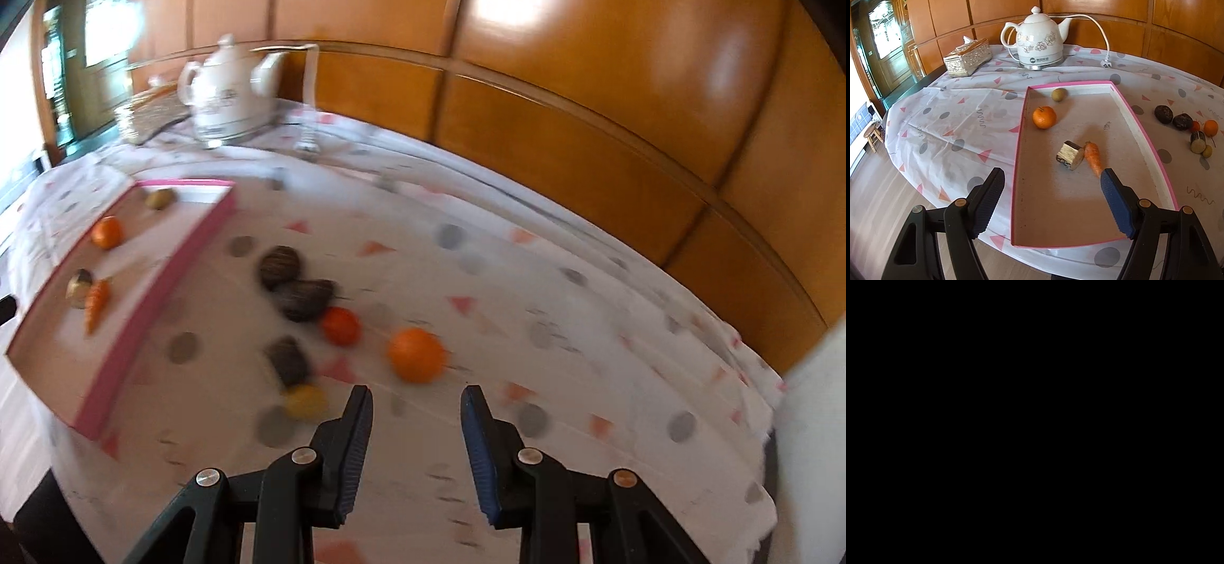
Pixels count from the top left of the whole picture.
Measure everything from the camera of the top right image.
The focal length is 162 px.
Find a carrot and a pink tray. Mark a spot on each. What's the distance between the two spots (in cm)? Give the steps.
Carrot: pixel (1092, 155), depth: about 21.1 cm
Pink tray: pixel (1123, 136), depth: about 25.3 cm
Offset in the image plane: about 6.9 cm
Depth offset = 25.3 - 21.1 = 4.2 cm
Straight-line distance = sqrt(offset in the image plane^2 + depth offset^2) = sqrt(6.9^2 + 4.2^2) = 8.1 cm
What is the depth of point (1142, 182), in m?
0.189
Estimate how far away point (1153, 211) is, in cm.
6.1
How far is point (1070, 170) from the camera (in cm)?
21.6
